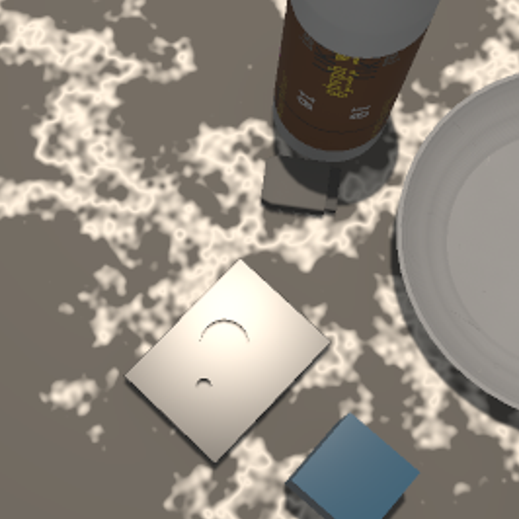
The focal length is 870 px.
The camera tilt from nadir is 17 degrees.
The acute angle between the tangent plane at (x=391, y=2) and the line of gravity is 27 degrees.
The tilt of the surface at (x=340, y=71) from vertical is 0 degrees.
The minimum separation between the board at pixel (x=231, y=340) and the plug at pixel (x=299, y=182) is 3.5 centimetres.
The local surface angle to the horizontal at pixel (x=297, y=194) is 0 degrees.
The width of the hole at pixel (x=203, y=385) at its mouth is 0.8 centimetres.
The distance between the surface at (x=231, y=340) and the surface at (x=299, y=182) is 9.5 centimetres.
